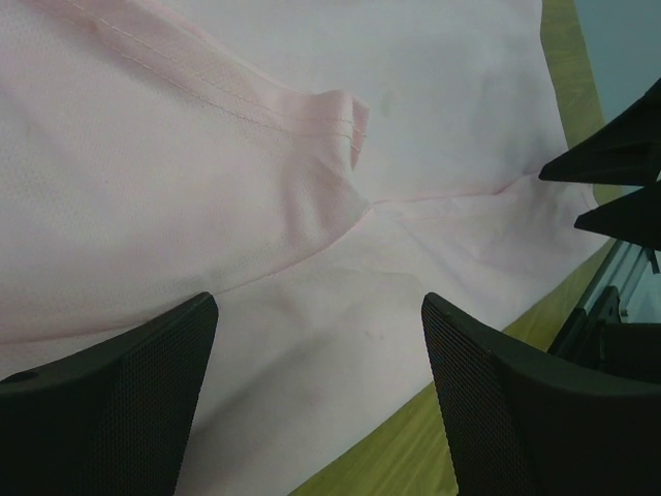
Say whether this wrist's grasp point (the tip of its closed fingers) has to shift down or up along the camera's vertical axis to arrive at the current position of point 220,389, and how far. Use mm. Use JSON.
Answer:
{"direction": "down", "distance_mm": 32}

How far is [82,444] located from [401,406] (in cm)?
17.2

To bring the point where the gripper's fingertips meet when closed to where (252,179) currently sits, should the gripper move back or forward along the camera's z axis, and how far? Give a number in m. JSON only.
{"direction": "forward", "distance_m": 0.019}

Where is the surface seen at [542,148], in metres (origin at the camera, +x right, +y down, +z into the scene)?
(0.207, -0.103, 0.396)

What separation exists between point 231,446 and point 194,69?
0.146m

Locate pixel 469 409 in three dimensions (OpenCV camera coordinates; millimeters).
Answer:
(34, 39, 100)

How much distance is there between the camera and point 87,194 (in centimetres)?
13.1

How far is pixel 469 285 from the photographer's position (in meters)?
0.273

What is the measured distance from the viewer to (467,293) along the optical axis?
269 millimetres

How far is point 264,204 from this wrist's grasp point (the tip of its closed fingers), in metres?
0.050

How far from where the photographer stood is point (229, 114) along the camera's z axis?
0.542 feet

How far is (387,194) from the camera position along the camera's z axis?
0.229 m

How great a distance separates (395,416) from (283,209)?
12.5cm

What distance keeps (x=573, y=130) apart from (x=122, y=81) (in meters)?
0.492

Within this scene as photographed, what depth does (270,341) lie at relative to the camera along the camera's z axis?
0.548 ft

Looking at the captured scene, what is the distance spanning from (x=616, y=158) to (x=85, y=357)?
1.082 feet

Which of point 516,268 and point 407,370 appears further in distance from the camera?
point 516,268

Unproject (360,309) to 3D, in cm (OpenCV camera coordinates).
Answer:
(1.4, 2.8, 20.4)

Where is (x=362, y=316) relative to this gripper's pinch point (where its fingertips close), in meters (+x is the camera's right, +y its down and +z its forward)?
(0.021, 0.013, 0.054)

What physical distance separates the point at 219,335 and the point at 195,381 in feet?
0.087

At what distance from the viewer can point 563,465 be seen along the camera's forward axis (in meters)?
0.061

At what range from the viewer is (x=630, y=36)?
52.0 cm

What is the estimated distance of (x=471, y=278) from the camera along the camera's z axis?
10.85 inches

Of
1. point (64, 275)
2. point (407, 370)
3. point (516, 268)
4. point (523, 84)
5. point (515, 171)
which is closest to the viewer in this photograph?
point (64, 275)

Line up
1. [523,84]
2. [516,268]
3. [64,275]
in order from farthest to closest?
1. [523,84]
2. [516,268]
3. [64,275]

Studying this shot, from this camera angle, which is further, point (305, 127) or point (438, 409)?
point (438, 409)

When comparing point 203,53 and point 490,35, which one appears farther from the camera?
point 490,35
